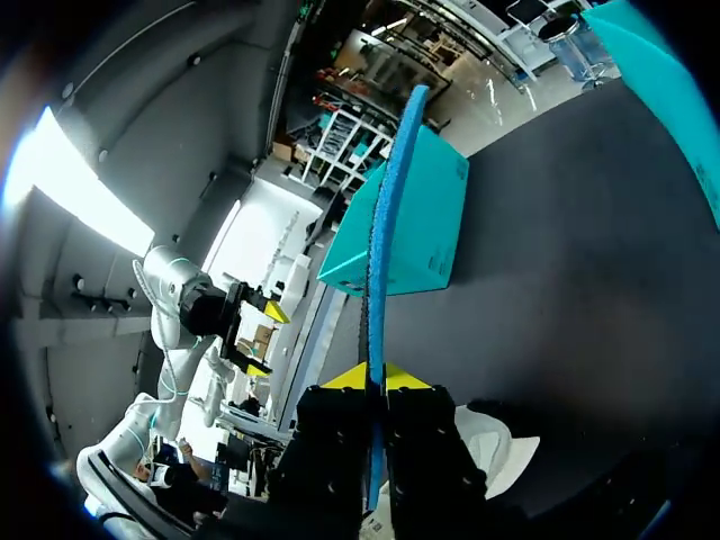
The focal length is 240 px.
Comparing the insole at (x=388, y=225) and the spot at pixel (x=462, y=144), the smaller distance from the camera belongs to the insole at (x=388, y=225).
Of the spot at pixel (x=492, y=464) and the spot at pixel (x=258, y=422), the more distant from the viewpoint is the spot at pixel (x=258, y=422).
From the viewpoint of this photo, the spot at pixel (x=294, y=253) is 4.49 m away.
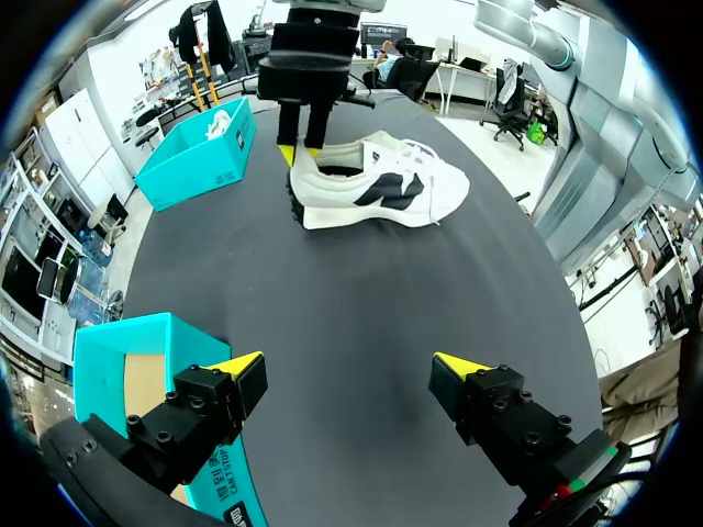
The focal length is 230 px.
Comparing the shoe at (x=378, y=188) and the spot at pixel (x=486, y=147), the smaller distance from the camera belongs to the shoe at (x=378, y=188).
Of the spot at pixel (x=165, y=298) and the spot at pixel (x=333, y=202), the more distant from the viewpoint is the spot at pixel (x=165, y=298).
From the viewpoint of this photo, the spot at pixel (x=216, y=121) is 0.55 m away.
